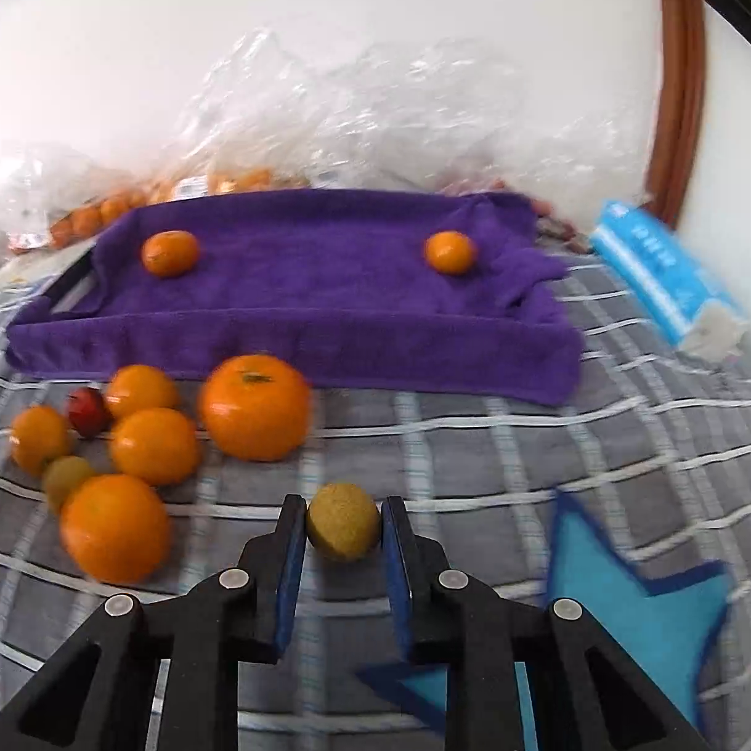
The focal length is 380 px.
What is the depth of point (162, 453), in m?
0.129
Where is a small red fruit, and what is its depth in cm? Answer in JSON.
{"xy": [88, 415], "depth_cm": 15.1}
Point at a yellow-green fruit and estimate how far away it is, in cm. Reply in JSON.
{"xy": [344, 523], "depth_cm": 10.6}
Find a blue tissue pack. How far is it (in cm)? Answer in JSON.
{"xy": [652, 257], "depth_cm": 20.7}
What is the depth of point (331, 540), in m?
0.106
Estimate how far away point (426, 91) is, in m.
0.237
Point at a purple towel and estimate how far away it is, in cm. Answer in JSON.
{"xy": [324, 281], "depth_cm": 23.7}
